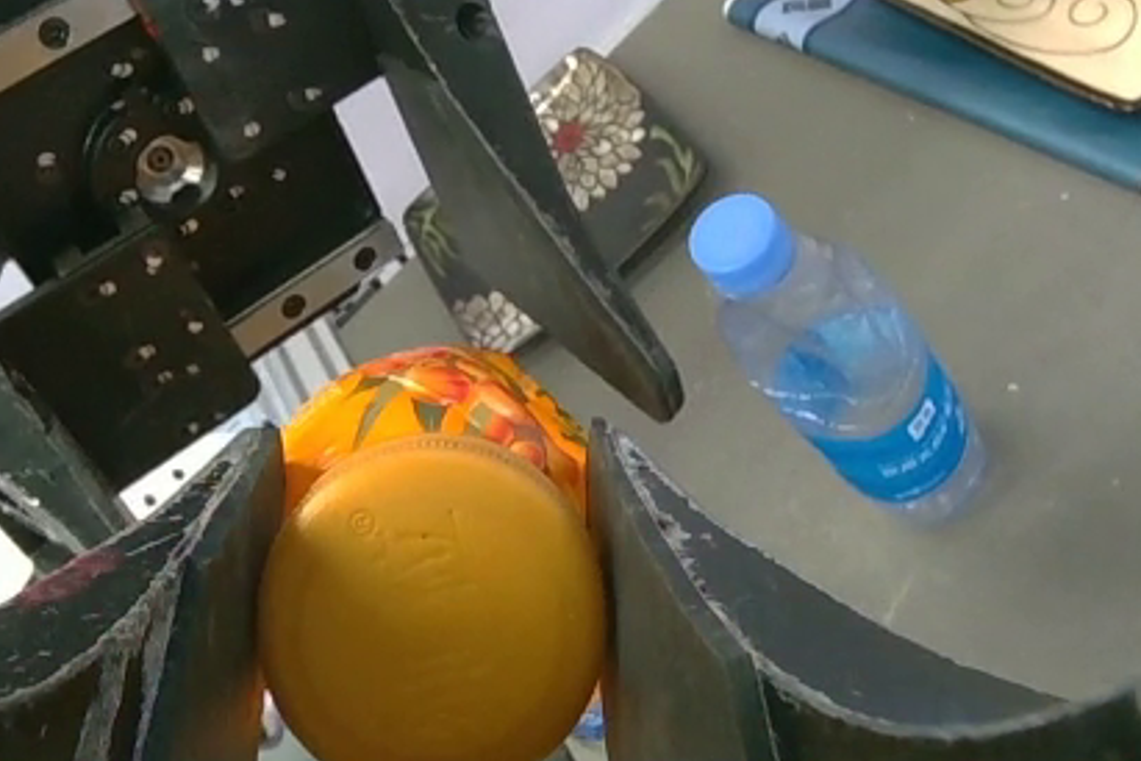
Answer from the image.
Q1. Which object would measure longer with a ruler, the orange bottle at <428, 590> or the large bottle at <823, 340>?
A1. large bottle

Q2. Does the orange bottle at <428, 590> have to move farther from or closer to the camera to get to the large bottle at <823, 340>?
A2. farther

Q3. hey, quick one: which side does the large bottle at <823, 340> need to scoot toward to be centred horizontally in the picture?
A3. left

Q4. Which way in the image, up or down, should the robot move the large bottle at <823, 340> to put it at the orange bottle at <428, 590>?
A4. down

